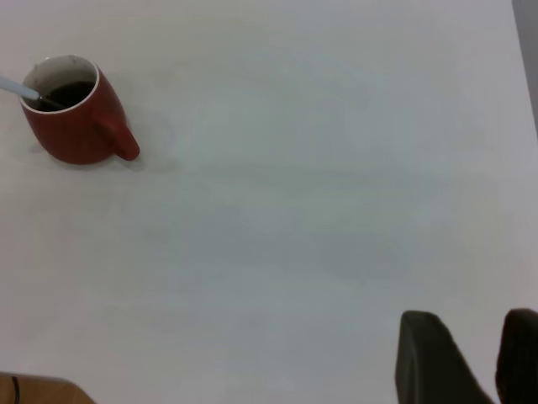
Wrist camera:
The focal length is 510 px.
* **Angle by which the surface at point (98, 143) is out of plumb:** 2°
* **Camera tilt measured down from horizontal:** 60°
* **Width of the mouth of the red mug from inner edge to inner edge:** 8.0 cm
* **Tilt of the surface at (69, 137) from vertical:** 1°
